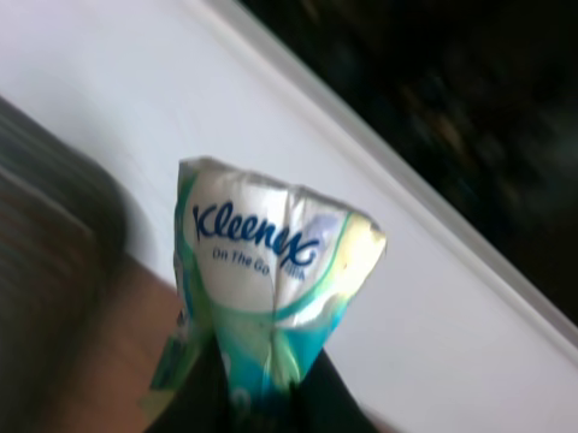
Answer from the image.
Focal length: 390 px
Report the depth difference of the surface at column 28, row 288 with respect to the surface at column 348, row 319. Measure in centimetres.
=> -16.4 cm
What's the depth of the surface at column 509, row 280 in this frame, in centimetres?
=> 53.7 cm
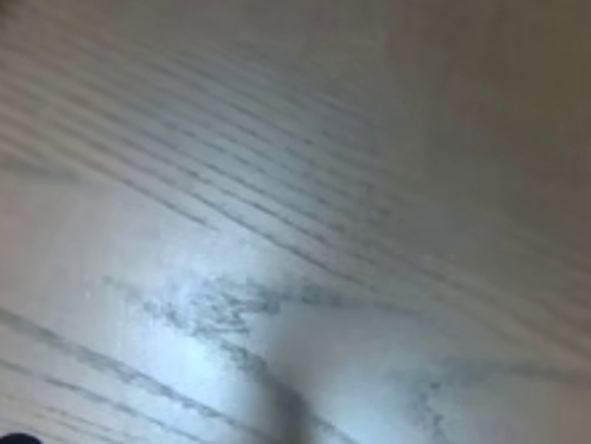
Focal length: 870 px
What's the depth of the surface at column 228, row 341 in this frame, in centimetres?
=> 37.5 cm
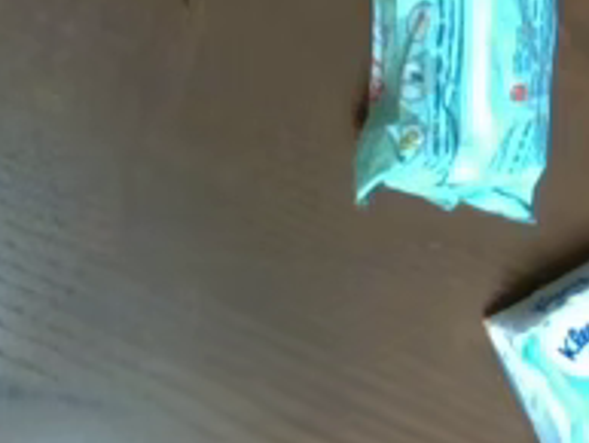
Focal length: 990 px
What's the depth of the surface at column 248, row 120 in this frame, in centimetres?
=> 34.6 cm
